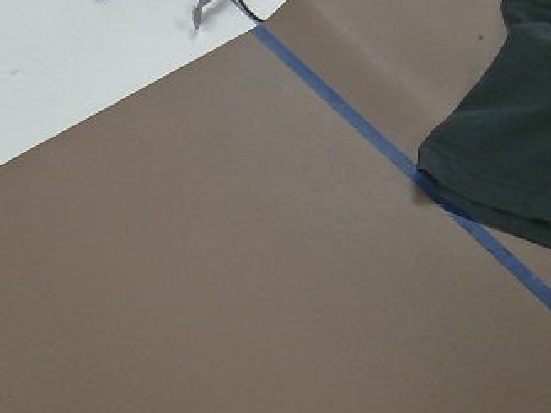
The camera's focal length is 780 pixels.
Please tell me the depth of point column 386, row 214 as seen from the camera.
It's 52.0 cm away.

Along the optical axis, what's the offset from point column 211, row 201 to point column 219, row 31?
by 24.7 cm

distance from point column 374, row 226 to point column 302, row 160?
roughly 7.1 cm

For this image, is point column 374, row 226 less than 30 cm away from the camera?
No

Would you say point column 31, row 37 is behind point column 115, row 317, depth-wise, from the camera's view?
Yes

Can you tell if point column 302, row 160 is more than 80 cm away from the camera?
No

